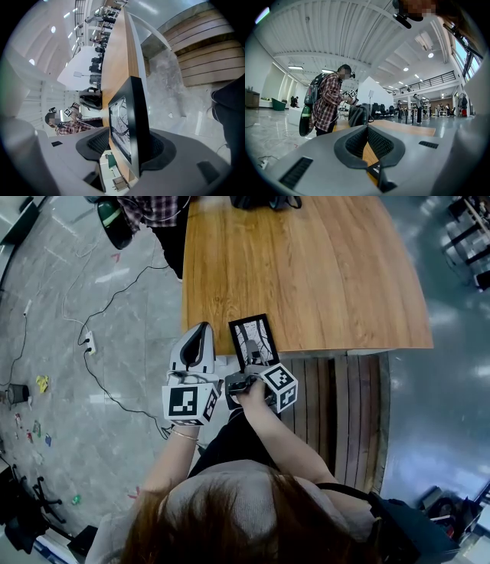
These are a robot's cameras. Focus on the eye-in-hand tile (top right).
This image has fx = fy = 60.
depth from camera for the surface at (x=363, y=83)
Options: 26.92 m | 3.89 m | 14.13 m | 7.42 m
-> 3.89 m
Length of the straight line joining the surface at (x=415, y=117) and the surface at (x=372, y=67)?
Options: 18.07 m | 8.64 m | 4.13 m
-> 4.13 m
The surface at (x=366, y=53) nearer to the lens than the surface at (x=371, y=110)?
Options: No | Yes
-> Yes
Find the distance between the surface at (x=382, y=50) and the camera.
Options: 0.77 m | 0.37 m | 1.62 m
-> 1.62 m
Looking at this photo, what's the depth of the surface at (x=415, y=117)?
Options: 1.63 m | 3.13 m
-> 3.13 m
